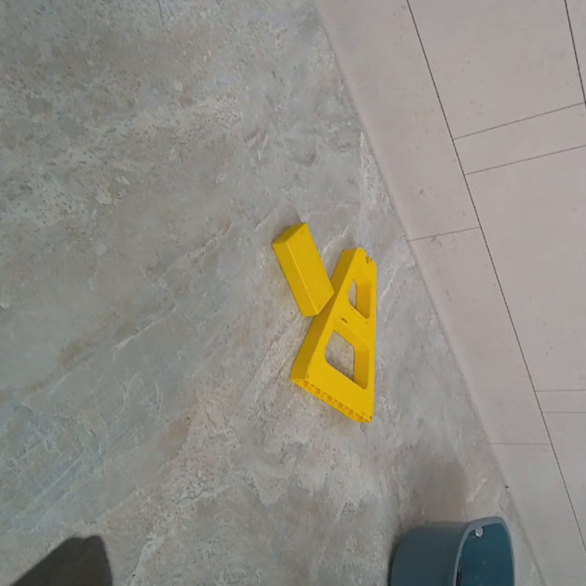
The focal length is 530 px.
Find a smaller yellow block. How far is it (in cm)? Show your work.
Location: (295, 245)
Endpoints: (287, 228), (321, 310)
Size in the image = √((321 − 287)² + (310 − 228)²) = 89 px
True size ≈ 6.3 cm
Depth = focal length × true size ÷ size in the image = 530 × 6.3 ÷ 89 = 37.5 cm
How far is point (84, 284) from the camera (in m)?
0.257
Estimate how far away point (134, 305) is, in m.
0.280
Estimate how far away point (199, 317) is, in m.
0.315
